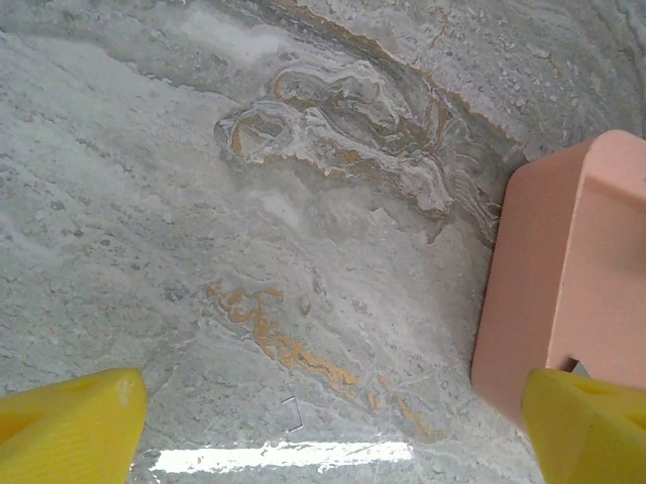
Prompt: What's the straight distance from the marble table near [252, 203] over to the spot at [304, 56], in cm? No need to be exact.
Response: 6cm

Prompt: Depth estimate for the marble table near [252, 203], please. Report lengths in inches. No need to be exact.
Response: 6in

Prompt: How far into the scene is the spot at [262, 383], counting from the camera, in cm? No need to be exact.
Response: 15cm

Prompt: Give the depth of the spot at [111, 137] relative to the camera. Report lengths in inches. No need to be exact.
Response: 5in

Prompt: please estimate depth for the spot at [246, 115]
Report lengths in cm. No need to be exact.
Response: 15cm

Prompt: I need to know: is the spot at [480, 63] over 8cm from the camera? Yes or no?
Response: Yes

